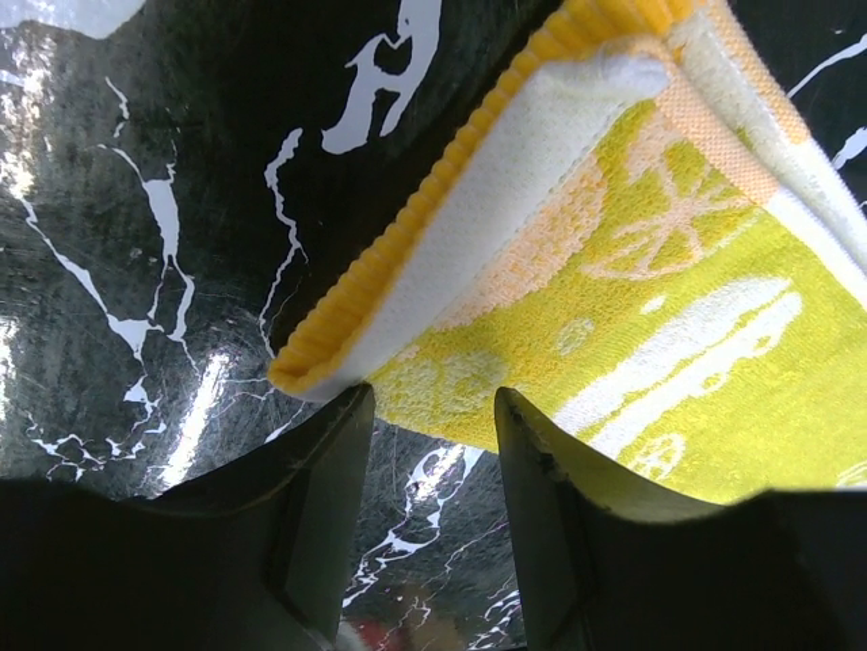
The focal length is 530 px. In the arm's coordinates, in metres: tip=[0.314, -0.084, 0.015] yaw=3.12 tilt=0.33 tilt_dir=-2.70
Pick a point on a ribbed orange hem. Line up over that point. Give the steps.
Ribbed orange hem: at (573, 33)
Where the gripper would land: (428, 397)
Offset right in the image ≈ 0.027 m
Offset up in the image ≈ 0.091 m
Image right, in the arm's axes = (cos(yaw), sin(yaw)) = (cos(3.12), sin(3.12)) = (-1.000, 0.022)
Image up, in the arm's axes = (-sin(yaw), cos(yaw)) = (-0.022, -1.000)
Move = offset right * image right + offset up * image up = 0.027 * (-1.000, 0.022) + 0.091 * (-0.022, -1.000) = (-0.029, -0.090) m
Target = tip + move = (0.314, -0.084) + (-0.029, -0.090) = (0.285, -0.174) m
Distance to move = sqrt((-0.029)^2 + (-0.090)^2) = 0.095 m
Lined up before moving (within 0.02 m)? 0.095 >= 0.02, so no
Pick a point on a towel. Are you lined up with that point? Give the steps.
Towel: at (630, 247)
Where the gripper would land: (428, 397)
Offset right in the image ≈ 0.054 m
Offset up in the image ≈ 0.040 m
Image right, in the arm's axes = (cos(yaw), sin(yaw)) = (cos(3.12), sin(3.12)) = (-1.000, 0.022)
Image up, in the arm's axes = (-sin(yaw), cos(yaw)) = (-0.022, -1.000)
Move = offset right * image right + offset up * image up = 0.054 * (-1.000, 0.022) + 0.040 * (-0.022, -1.000) = (-0.055, -0.039) m
Target = tip + move = (0.314, -0.084) + (-0.055, -0.039) = (0.259, -0.123) m
Distance to move = sqrt((-0.055)^2 + (-0.039)^2) = 0.067 m
Lined up (within 0.02 m)? 0.067 >= 0.02, so no
